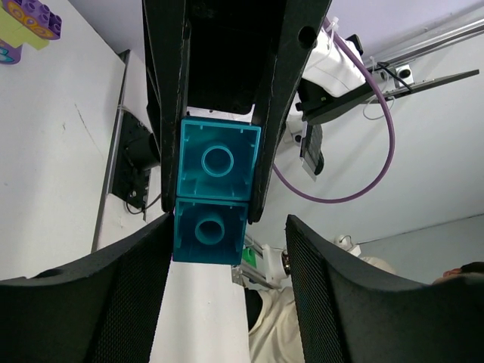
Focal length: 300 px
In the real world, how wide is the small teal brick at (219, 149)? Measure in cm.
3.0 centimeters

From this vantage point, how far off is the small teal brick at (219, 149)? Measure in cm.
12.2 centimeters

